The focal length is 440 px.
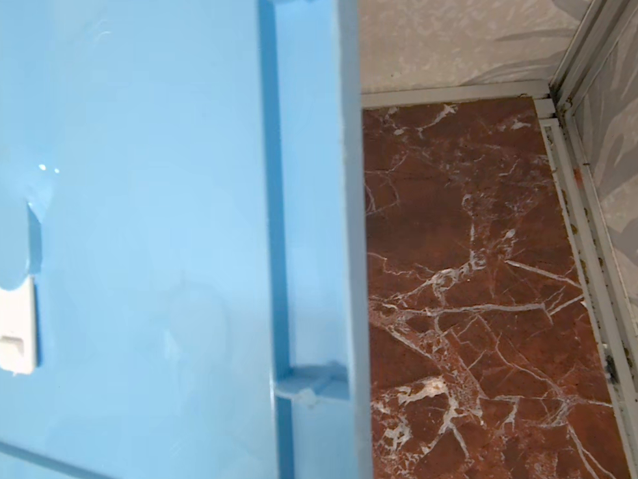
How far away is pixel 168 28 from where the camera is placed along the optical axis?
4.42 inches

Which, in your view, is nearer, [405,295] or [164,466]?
[164,466]

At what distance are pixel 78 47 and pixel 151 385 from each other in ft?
0.288

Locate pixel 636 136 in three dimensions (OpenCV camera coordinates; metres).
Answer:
(0.351, -0.105, 0.466)

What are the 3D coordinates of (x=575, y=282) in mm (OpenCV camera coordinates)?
(279, 44, 449)

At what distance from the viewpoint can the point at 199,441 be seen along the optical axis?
0.369 ft

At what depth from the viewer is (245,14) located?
97 mm

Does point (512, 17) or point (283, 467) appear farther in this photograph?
point (512, 17)

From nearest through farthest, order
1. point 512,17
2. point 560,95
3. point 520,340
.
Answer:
point 520,340
point 512,17
point 560,95

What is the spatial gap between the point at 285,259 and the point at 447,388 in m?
0.379

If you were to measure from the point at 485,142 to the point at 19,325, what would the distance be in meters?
0.505

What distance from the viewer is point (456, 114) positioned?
553 mm

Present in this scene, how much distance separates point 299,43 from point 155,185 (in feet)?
0.169

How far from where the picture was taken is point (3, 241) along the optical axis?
0.151 m

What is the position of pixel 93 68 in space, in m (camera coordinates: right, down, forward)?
(-0.059, -0.042, 0.128)

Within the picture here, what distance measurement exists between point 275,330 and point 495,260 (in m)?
0.428

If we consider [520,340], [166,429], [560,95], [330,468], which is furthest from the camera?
[560,95]

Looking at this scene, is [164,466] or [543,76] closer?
[164,466]

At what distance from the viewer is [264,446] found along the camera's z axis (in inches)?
3.92

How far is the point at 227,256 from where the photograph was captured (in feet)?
0.339

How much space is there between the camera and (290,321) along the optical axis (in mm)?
93

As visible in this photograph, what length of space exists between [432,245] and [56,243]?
40.2 centimetres

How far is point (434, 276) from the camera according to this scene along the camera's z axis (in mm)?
470
